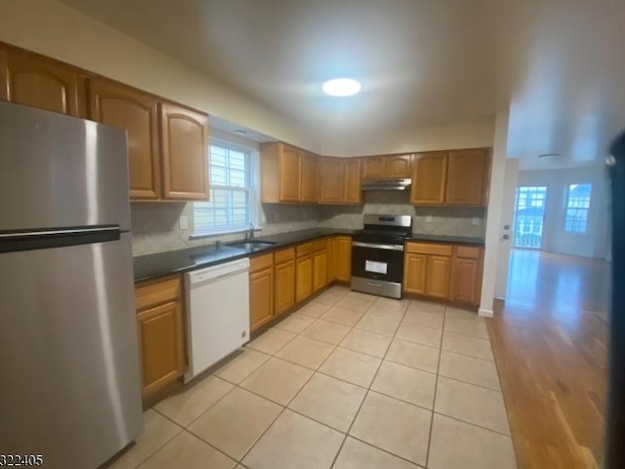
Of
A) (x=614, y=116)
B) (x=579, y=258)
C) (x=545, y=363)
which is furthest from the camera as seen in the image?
(x=579, y=258)

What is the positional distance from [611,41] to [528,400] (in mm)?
2523

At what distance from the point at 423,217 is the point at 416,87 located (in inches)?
84.8

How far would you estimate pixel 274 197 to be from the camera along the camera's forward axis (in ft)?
11.9

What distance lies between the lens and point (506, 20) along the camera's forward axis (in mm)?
1685

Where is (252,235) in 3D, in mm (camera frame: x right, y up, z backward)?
(-752, -13, -3533)

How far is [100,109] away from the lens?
69.7 inches

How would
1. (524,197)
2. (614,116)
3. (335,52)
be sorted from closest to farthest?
(335,52), (614,116), (524,197)

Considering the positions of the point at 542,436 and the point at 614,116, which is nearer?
the point at 542,436

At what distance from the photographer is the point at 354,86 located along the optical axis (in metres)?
2.59

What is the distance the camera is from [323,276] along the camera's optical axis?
416cm

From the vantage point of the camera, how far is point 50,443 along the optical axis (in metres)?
1.25

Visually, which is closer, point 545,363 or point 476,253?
point 545,363

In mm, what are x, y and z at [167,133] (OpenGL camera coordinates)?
(-1106, 773, -2148)

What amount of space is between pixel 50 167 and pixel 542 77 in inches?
137

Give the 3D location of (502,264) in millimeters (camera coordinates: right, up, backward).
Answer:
(2758, -441, -4092)

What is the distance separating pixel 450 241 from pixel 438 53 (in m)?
2.35

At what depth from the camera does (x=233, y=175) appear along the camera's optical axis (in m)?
3.40

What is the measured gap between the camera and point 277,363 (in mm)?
2444

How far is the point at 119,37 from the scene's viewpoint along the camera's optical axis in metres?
1.86

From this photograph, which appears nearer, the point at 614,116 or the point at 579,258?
the point at 614,116

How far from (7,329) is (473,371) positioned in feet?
9.69

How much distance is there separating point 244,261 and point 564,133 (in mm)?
5093
